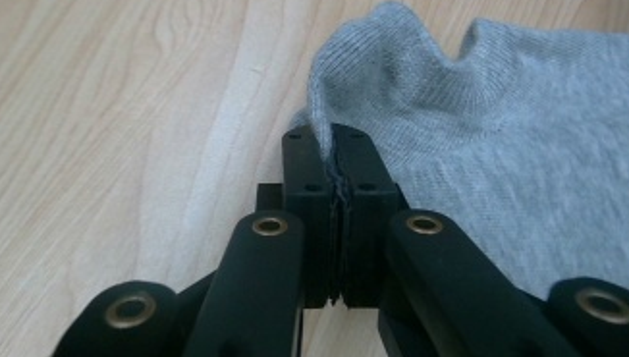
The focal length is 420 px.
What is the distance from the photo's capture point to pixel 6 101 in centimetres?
16.7

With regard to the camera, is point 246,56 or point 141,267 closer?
point 141,267

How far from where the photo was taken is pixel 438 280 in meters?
0.063

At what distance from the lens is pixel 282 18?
0.570 ft

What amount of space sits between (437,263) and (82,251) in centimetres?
12.6

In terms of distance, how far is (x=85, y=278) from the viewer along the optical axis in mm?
139

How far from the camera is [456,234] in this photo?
0.243 feet

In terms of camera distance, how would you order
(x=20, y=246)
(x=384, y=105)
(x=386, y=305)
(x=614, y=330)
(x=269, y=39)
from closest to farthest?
(x=614, y=330) → (x=386, y=305) → (x=384, y=105) → (x=20, y=246) → (x=269, y=39)

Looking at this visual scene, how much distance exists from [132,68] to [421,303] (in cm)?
15.3

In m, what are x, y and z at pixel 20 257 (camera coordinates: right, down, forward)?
(-0.104, 0.028, 0.143)

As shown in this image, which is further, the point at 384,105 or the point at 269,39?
the point at 269,39

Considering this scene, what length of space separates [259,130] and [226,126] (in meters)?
0.013

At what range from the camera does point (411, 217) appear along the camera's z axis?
0.262ft

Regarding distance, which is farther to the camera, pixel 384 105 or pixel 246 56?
pixel 246 56

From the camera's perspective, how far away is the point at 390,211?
0.084 metres

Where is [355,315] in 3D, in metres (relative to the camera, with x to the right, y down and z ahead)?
(0.013, 0.042, 0.131)

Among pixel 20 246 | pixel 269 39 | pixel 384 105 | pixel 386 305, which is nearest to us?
pixel 386 305

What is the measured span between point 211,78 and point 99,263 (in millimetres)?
81

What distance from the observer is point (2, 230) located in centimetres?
14.6

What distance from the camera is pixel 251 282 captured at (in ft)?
0.208

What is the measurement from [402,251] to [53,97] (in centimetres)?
16.1

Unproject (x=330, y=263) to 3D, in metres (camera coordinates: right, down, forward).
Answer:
(0.003, 0.018, 0.090)

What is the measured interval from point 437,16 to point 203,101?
100mm
